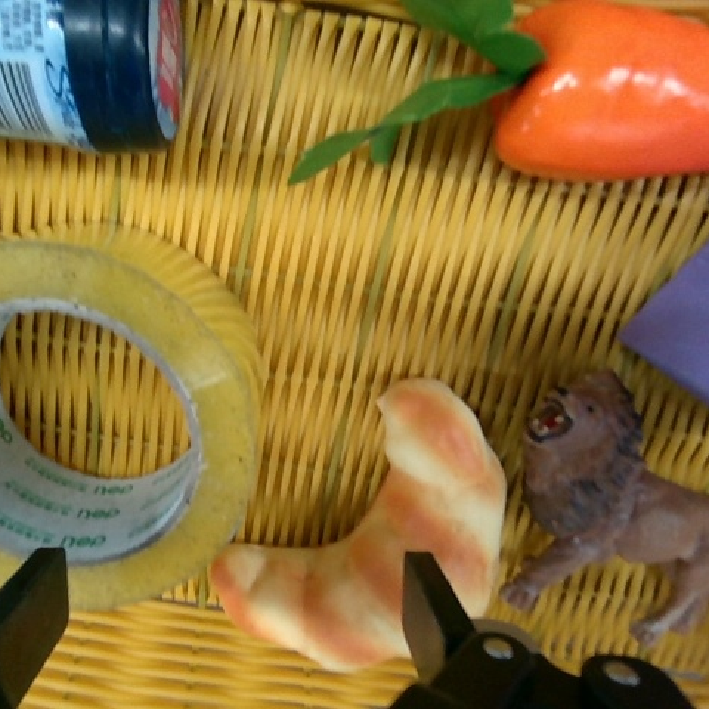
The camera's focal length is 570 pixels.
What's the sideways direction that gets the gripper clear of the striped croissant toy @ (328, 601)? Left.
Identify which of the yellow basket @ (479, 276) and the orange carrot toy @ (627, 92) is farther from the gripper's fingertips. The orange carrot toy.
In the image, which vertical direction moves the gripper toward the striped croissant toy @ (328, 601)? Down.
